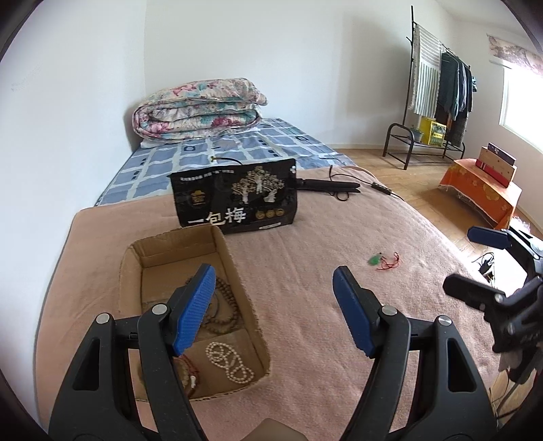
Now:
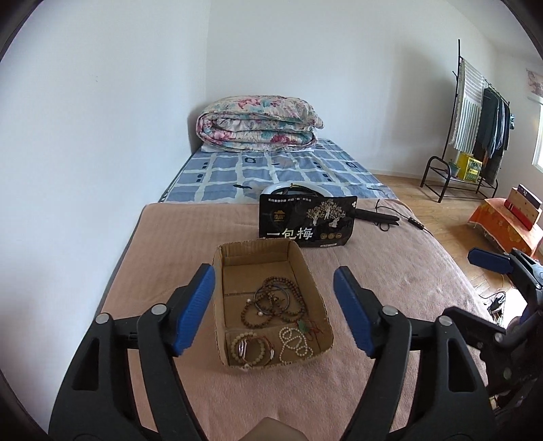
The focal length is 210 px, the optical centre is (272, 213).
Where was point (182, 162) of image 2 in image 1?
[121, 163]
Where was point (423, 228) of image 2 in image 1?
[390, 193]
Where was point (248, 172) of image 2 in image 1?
[185, 160]
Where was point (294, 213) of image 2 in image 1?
[217, 192]
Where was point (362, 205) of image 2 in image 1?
[314, 175]
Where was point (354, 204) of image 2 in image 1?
[293, 170]
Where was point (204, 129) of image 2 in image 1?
[141, 123]
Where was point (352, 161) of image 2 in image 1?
[303, 135]
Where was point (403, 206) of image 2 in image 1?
[363, 172]
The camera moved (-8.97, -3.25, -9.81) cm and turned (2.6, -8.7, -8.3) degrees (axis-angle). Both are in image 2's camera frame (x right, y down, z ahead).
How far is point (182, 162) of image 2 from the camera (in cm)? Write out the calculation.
Same point in image 1: (121, 163)
Lens distortion: too large to triangulate
Depth by eye ≈ 99.4 cm
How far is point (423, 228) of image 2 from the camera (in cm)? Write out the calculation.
Same point in image 1: (390, 193)
Lens distortion: too large to triangulate
Depth by eye ≈ 61.8 cm
